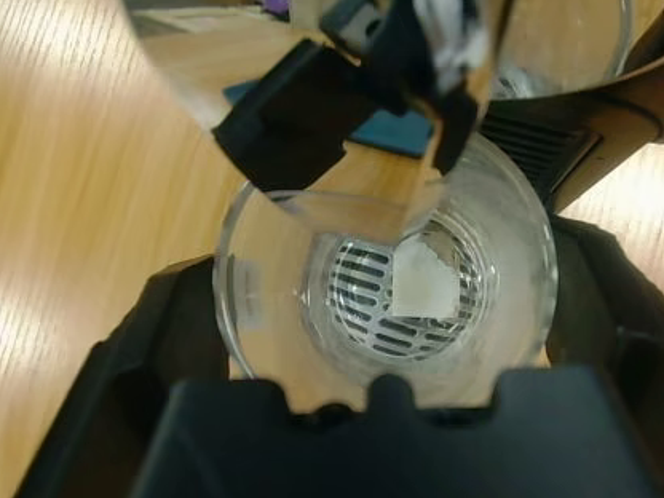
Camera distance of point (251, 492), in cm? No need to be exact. 5 cm.
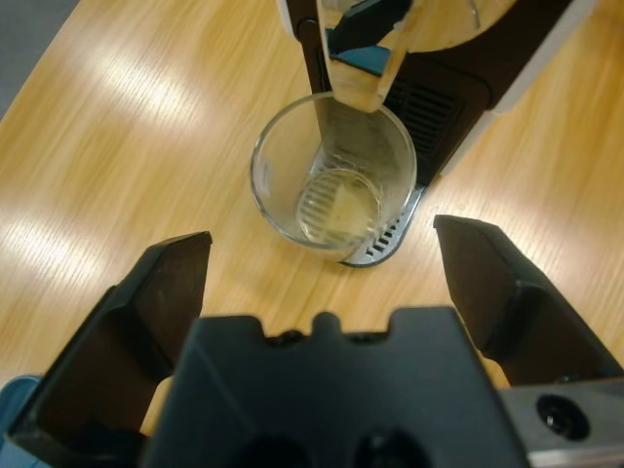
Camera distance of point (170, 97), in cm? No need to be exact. 26 cm.
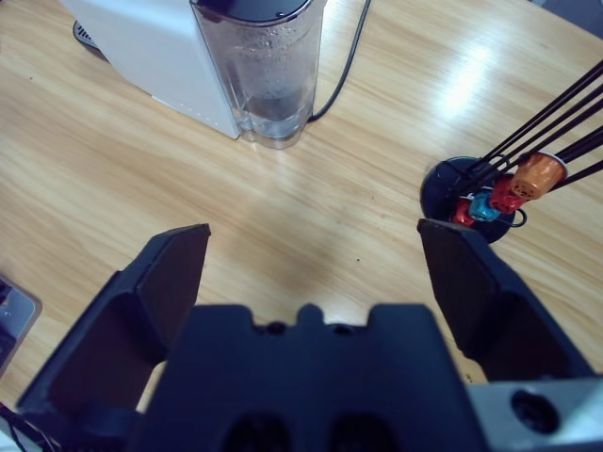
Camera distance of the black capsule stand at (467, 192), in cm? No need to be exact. 30 cm.
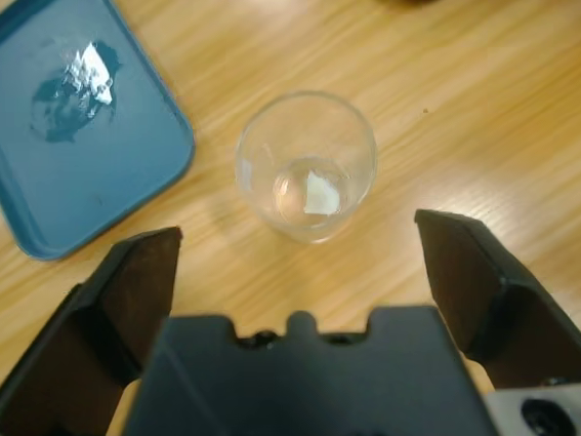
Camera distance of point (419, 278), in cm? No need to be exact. 22 cm.
